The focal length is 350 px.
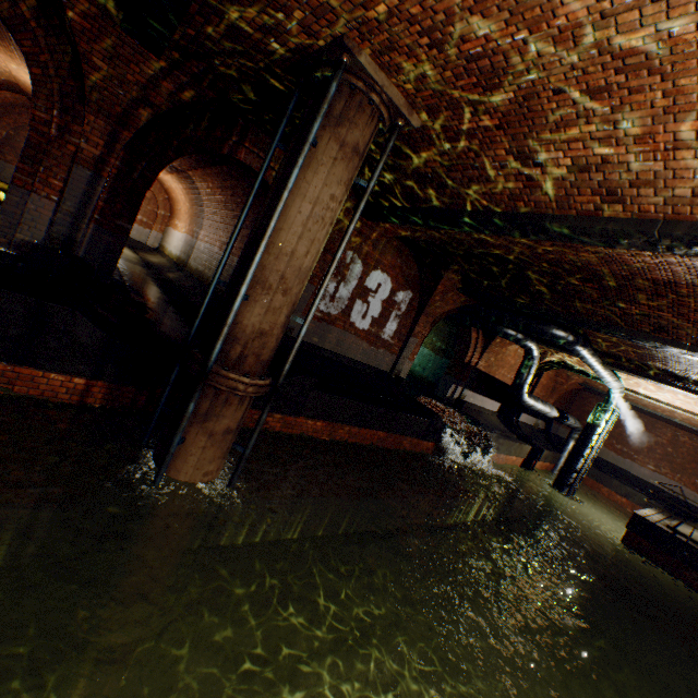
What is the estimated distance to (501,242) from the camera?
738cm

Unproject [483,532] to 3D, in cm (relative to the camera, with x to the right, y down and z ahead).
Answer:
(643, 878, 1667)

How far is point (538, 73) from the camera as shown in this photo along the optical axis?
11.0 feet

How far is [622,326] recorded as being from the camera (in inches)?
321

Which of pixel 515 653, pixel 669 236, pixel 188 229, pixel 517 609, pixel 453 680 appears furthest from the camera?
pixel 188 229

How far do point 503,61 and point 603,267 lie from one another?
4679mm

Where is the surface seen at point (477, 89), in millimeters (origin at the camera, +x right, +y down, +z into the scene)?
(1421, -2872, 3869)

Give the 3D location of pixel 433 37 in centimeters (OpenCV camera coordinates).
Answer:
(84, -310, 348)

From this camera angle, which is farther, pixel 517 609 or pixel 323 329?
pixel 517 609

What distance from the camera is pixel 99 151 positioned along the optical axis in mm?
6188

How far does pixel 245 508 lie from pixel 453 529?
1063 centimetres

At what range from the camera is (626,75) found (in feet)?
9.76

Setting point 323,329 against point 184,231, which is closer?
point 323,329

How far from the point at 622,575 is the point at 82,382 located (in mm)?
17465

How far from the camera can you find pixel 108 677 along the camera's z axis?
529 cm

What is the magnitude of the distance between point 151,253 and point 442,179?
22.6 meters

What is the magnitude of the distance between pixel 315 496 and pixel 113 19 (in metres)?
10.3

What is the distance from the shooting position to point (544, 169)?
172 inches

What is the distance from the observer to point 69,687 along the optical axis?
193 inches

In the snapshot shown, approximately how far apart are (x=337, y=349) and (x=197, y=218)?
12.5 m

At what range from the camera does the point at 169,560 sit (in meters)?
5.23

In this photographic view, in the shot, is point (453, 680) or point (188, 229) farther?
point (188, 229)

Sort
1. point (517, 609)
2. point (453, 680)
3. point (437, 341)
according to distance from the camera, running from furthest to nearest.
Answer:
point (437, 341), point (517, 609), point (453, 680)
